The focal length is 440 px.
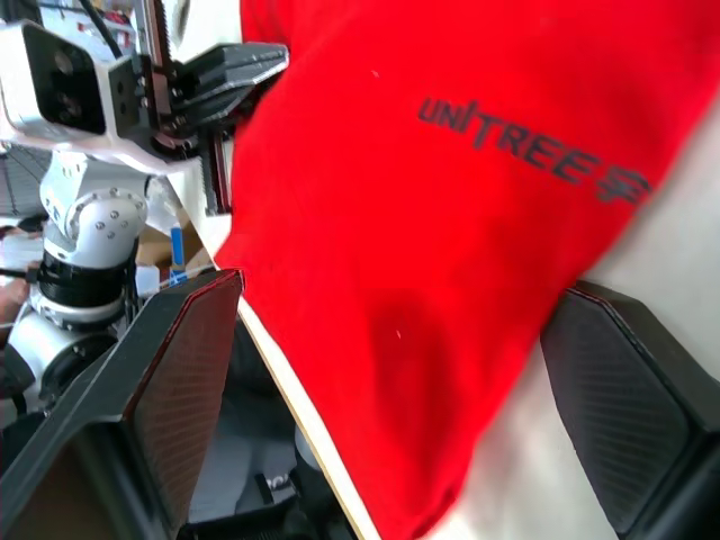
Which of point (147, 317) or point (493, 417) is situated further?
point (493, 417)

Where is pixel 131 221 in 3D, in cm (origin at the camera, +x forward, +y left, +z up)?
(31.0, 16.3, 3.3)

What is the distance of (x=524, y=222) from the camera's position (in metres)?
0.085

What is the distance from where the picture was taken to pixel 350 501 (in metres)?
0.153

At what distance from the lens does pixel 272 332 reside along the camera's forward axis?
0.199 metres

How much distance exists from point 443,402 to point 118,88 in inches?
8.47

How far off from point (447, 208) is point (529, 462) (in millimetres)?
59

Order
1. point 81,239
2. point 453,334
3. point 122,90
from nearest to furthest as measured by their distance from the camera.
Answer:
point 453,334 < point 122,90 < point 81,239

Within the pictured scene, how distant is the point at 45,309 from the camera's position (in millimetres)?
334

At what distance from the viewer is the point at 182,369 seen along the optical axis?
0.221ft

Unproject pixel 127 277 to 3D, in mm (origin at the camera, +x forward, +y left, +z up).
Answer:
(348, 185, -8)

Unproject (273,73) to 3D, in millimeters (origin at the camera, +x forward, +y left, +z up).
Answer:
(193, 38, 85)

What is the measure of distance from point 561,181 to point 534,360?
3.7 cm

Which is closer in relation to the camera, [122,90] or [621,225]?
[621,225]

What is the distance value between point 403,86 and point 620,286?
6.7 centimetres

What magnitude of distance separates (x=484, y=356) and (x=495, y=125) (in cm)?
4.8

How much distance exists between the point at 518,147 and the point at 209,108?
0.583 feet

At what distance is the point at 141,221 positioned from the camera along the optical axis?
12.41 inches

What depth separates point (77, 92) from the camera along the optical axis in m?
0.201

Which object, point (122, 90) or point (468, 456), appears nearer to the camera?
point (468, 456)

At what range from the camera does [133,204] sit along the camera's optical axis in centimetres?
30.4

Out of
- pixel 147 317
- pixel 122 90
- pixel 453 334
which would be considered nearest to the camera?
pixel 147 317

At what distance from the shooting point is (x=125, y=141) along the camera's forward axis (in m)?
0.222
